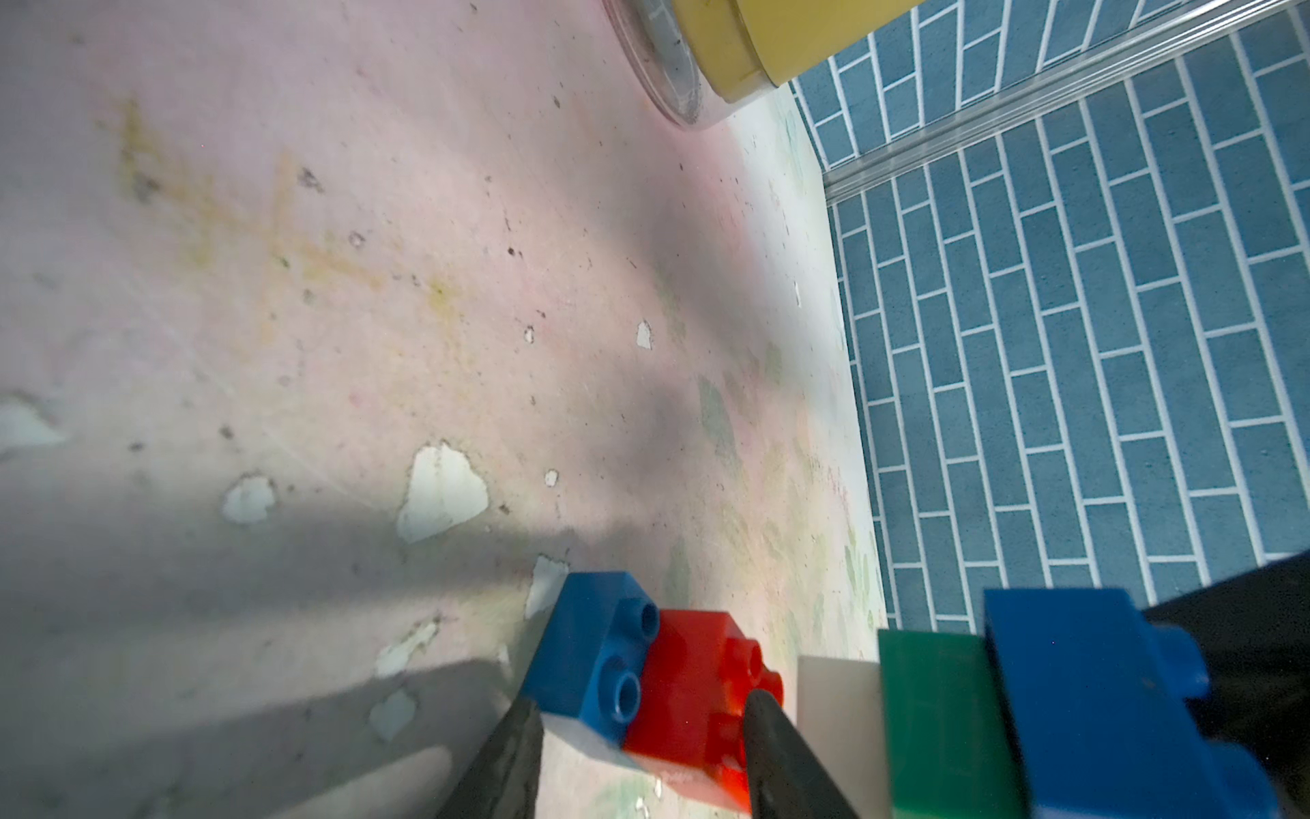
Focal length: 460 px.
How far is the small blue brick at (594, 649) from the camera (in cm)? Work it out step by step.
Actual size ≈ 2.3 cm
Opposite edges: (546, 629), (642, 669)
Size in the image = √((642 - 546)² + (669 - 629)²) = 104 px
Distance = focal length × actual size / size in the image = 460 × 2.3 / 104 = 10.2 cm
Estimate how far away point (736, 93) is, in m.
0.206
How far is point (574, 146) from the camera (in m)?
0.143
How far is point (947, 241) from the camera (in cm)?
62.7
